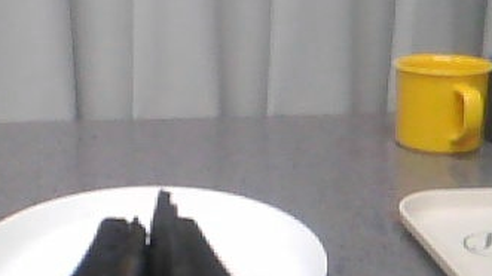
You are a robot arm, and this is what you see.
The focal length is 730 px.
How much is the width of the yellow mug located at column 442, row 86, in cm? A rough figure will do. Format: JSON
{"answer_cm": 7}
